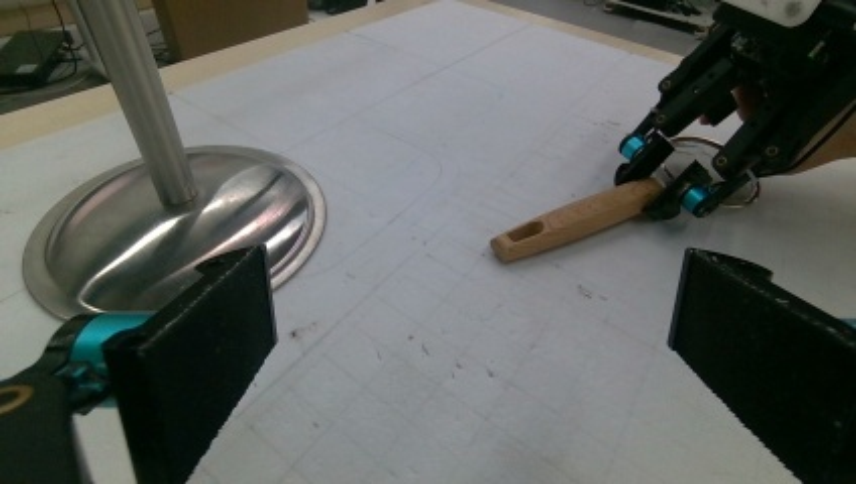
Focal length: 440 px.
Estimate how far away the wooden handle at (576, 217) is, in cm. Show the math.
True span: about 2.0 cm
Edge pixels: (572, 205), (584, 237)
Span in the image = sqrt((584 - 572)^2 + (237 - 205)^2) = 34 px
Depth = focal length * true span / span in the image = 440 * 2.0 / 34 = 25.9 cm
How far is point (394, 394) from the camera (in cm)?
18.0
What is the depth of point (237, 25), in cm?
162.9
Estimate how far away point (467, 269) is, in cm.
23.4
